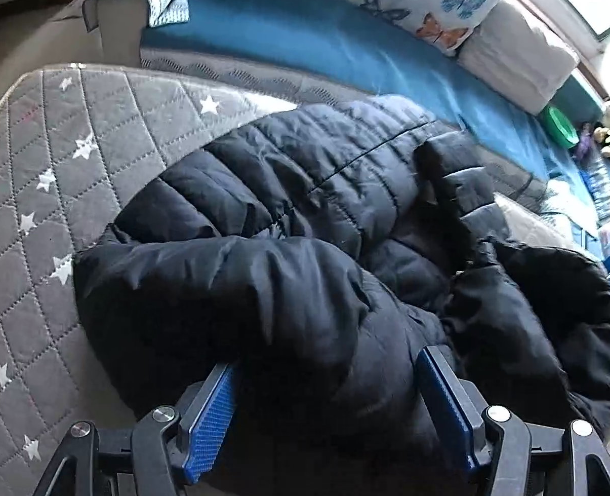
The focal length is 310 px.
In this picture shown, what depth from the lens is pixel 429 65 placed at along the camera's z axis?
1269mm

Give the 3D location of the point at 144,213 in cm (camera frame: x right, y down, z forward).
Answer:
(-12.0, -2.8, 21.4)

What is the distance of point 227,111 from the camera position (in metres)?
0.377

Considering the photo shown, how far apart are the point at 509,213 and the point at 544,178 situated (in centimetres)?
134.2

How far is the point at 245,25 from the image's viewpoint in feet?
3.160

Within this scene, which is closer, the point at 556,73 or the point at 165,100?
the point at 165,100

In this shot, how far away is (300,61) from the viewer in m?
0.981

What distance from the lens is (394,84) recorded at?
1.122 m

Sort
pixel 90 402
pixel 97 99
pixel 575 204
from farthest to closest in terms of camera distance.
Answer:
1. pixel 575 204
2. pixel 97 99
3. pixel 90 402

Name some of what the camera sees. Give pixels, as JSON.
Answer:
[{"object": "black puffer jacket", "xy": [330, 272]}, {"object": "grey starred mattress", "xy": [26, 201]}]

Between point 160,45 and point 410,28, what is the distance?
1.179 metres

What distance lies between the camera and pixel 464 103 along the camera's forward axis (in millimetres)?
1252

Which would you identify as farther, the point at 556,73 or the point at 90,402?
the point at 556,73

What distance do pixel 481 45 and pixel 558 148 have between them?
0.872 m

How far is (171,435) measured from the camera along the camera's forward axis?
0.073 meters

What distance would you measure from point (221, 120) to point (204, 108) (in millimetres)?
34

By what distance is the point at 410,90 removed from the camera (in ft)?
3.769

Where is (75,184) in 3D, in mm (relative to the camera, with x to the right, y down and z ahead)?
(-261, -76, 284)
